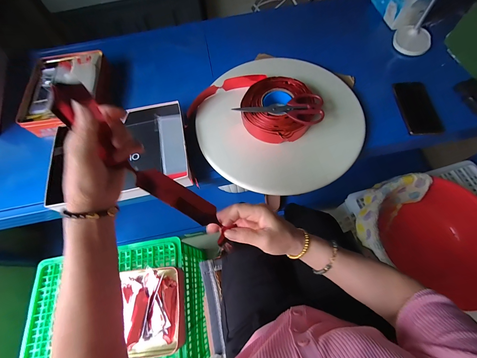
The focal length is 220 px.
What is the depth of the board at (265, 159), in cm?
54.6
